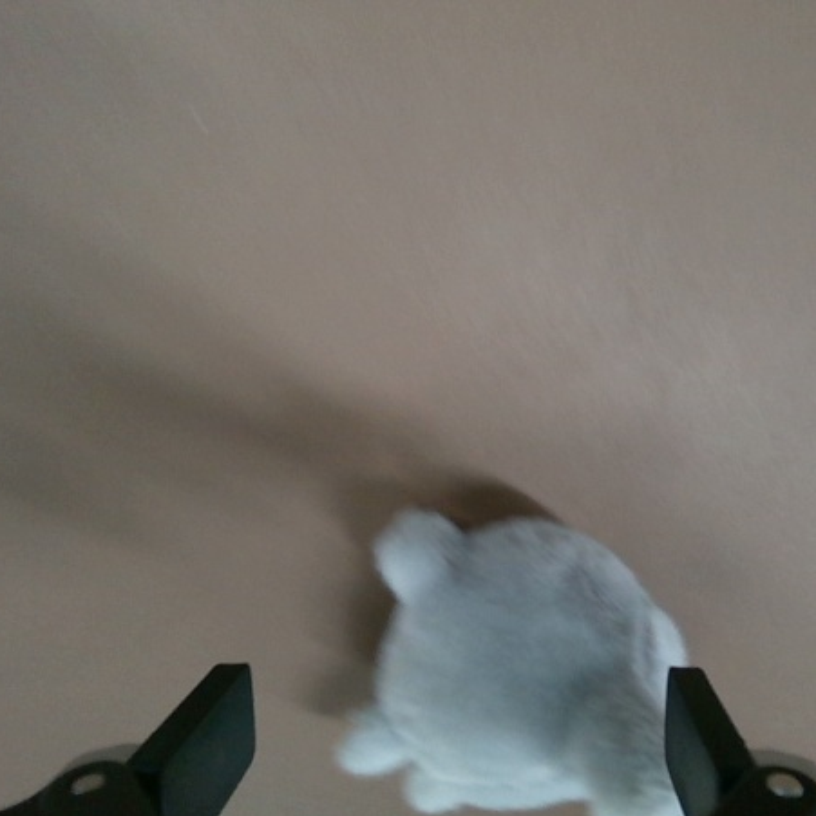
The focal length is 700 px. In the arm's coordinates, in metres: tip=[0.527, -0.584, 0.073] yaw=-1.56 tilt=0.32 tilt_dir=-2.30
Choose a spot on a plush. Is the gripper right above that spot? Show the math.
Plush: pixel (527, 681)
Where the gripper would land: (436, 629)
Offset right in the picture ≈ 0.022 m
Offset up in the picture ≈ -0.012 m
Picture right, in the arm's axes = (cos(yaw), sin(yaw)) = (cos(-1.56), sin(-1.56)) = (0.011, -1.000)
Picture up, in the arm's axes = (-sin(yaw), cos(yaw)) = (1.000, 0.011)
Move = offset right * picture right + offset up * picture up = 0.022 * (0.011, -1.000) + (-0.012) * (1.000, 0.011) = (-0.012, -0.022) m
Goal = tip + move = (0.527, -0.584) + (-0.012, -0.022) = (0.515, -0.606) m
Distance to move = sqrt((-0.012)^2 + (-0.022)^2) = 0.025 m
Lined up (within 0.02 m)? 0.025 >= 0.02, so no
